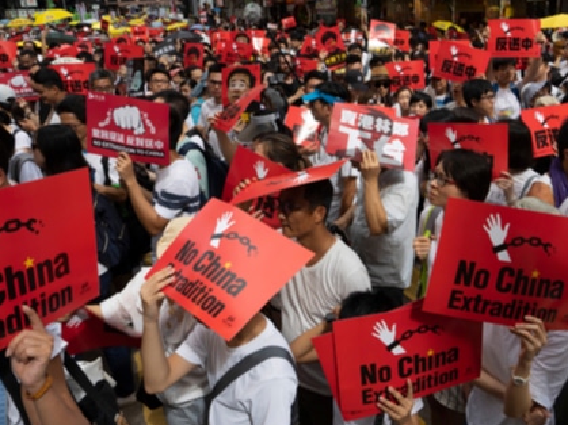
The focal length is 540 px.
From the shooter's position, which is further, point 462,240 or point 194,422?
point 194,422

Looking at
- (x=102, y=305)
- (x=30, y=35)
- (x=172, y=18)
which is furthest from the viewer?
(x=172, y=18)

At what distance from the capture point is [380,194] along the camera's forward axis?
10.8ft

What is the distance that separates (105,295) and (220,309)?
6.95 ft

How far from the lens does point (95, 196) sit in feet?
12.1

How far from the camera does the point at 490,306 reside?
5.87 feet

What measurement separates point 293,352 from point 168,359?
1.66ft

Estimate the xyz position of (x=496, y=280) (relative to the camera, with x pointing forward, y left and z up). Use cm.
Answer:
(176, -73, -24)

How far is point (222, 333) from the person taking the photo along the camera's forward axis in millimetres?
1768

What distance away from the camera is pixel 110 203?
371 cm

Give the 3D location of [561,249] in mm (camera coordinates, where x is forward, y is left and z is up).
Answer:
(1650, -907, -124)

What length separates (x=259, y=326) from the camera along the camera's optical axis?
1955mm

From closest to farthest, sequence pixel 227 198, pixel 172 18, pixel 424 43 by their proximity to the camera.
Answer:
pixel 227 198 < pixel 424 43 < pixel 172 18

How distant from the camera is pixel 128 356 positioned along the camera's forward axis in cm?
383

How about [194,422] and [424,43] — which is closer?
[194,422]

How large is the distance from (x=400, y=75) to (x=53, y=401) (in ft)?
19.3

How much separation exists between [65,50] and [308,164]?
9624mm

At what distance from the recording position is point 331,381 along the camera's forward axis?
1.90 meters

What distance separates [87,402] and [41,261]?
1.52 ft

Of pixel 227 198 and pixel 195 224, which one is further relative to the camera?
pixel 227 198

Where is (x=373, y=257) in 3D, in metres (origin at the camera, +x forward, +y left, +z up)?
(3.33, -0.57, -0.28)

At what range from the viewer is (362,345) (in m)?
1.85

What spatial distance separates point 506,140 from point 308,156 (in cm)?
175
